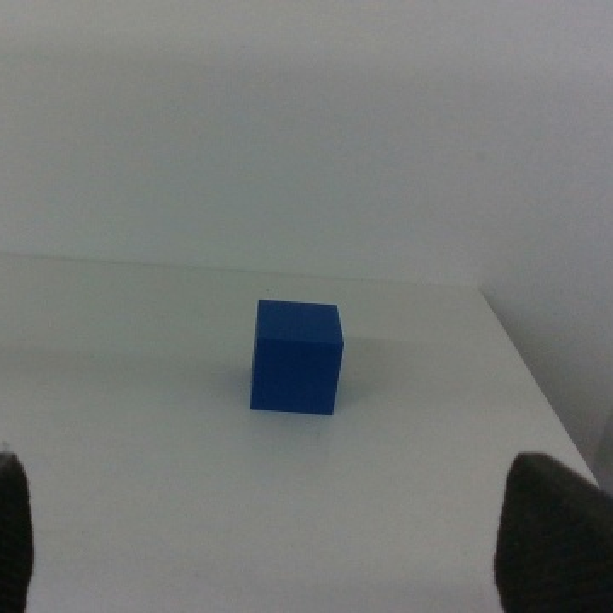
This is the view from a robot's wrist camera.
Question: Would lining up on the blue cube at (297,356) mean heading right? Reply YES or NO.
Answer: YES

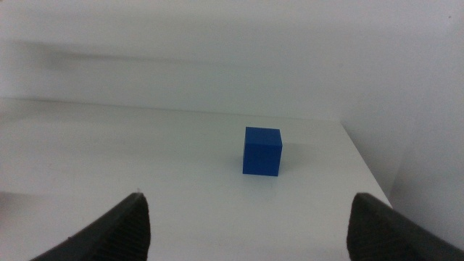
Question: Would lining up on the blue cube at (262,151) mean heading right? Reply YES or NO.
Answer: YES

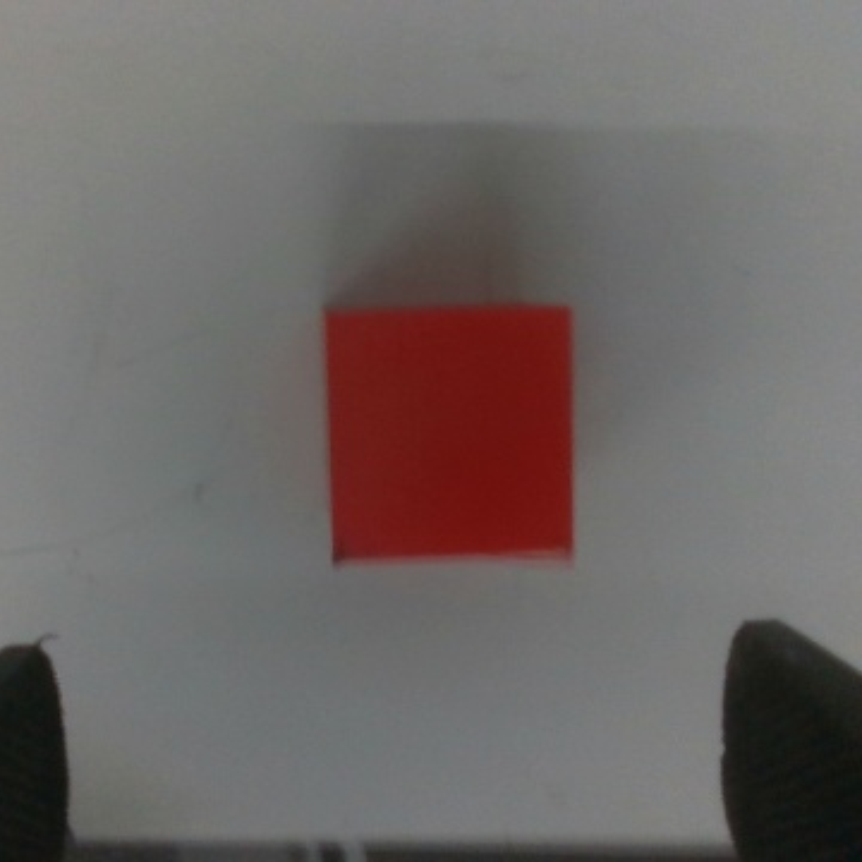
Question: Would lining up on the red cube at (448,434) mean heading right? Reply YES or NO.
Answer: YES

